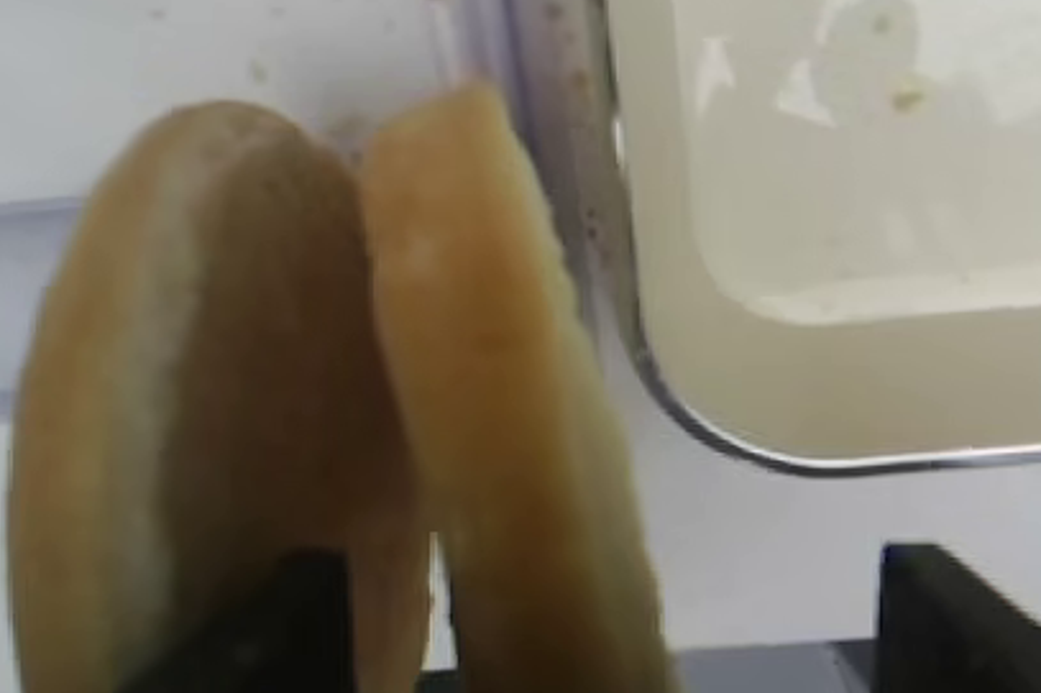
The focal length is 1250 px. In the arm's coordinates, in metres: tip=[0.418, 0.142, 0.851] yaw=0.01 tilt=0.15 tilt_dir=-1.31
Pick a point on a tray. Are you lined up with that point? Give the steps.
Tray: at (809, 423)
Spot straight below the gripper: (616, 640)
Offset right in the image ≈ 0.032 m
Offset up in the image ≈ -0.014 m (measured parallel to the ground, though from here the point appears above the landing spot)
Image right, in the arm's axes = (cos(yaw), sin(yaw)) = (cos(0.01), sin(0.01)) = (1.000, 0.010)
Image up, in the arm's axes = (-sin(yaw), cos(yaw)) = (-0.010, 1.000)
Move = offset right × image right + offset up × image up = 0.032 × (1.000, 0.010) + (-0.014) × (-0.010, 1.000) = (0.032, -0.014) m
Target = tip + move = (0.418, 0.142) + (0.032, -0.014) = (0.450, 0.128) m
Distance to move = √(0.032² + (-0.014)²) = 0.035 m
Lined up (within 0.02 m)? 0.035 ≥ 0.02, so no
